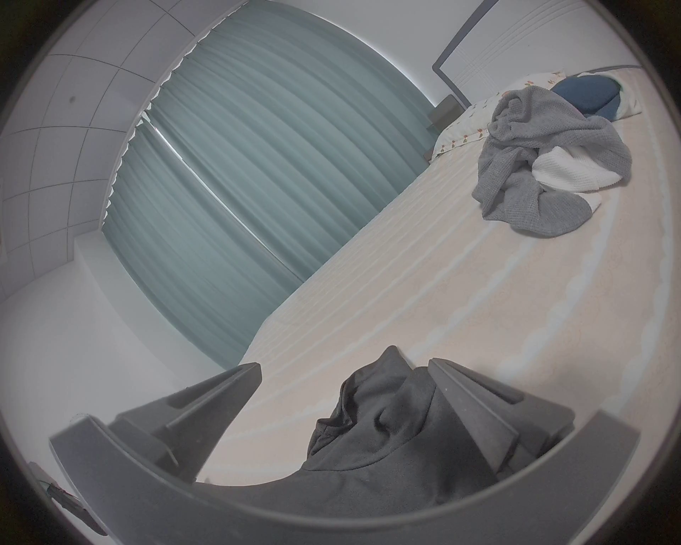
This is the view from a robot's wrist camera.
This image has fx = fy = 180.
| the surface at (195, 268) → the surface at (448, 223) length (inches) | 75.8 |
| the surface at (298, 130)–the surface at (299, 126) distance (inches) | 1.1 |
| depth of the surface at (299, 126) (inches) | 42.2 |
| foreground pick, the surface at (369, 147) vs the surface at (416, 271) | surface at (416, 271) |
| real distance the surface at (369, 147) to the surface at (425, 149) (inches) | 17.6 |
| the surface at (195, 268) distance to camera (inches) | 57.1 |
